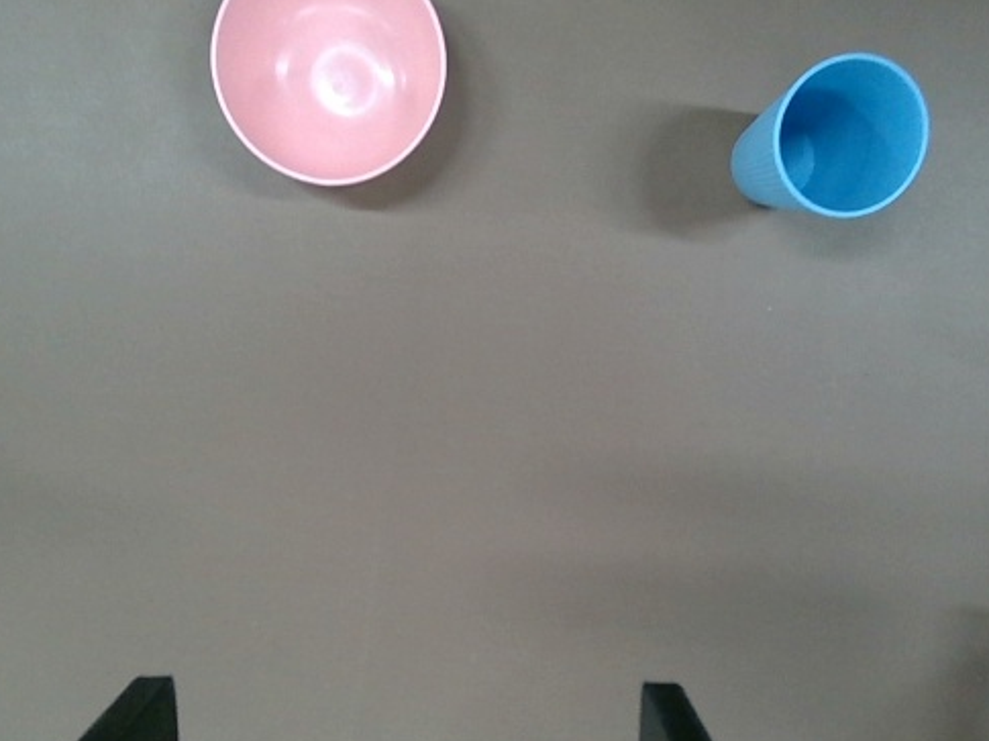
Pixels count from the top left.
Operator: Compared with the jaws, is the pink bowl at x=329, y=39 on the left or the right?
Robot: Left.
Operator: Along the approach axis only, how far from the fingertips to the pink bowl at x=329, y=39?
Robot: 361 millimeters.
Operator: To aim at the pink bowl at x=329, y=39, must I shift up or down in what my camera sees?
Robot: Up.
